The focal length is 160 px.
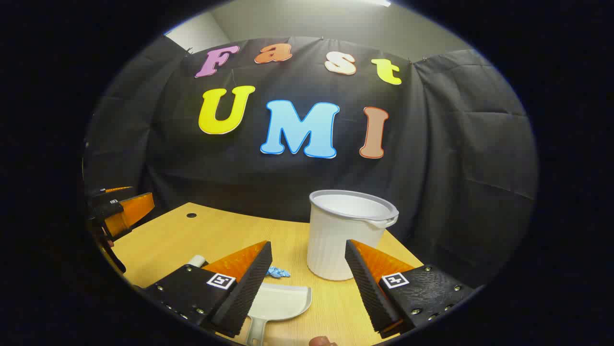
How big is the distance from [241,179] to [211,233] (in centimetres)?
35.5

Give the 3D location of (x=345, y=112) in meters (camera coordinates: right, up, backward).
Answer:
(0.195, 0.383, -0.727)

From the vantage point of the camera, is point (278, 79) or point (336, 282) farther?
point (278, 79)

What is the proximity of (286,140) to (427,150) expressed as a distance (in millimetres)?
868

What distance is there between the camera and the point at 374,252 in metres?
0.111

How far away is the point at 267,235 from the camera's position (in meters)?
0.525

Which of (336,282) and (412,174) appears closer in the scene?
(336,282)

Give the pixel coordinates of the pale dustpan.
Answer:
(278, 302)

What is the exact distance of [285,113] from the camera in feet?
2.248

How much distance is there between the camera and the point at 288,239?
51.7 cm

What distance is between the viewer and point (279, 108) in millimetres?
676

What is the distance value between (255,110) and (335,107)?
401 mm

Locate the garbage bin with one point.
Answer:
(348, 235)

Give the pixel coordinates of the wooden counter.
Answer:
[172,240]

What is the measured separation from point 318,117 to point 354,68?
0.462 m

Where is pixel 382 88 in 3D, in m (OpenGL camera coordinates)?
(0.453, 0.613, -0.715)

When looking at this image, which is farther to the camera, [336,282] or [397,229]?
[397,229]

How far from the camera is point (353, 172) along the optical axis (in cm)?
78.4

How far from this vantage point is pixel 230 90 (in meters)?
0.622

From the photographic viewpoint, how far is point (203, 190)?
2.319ft
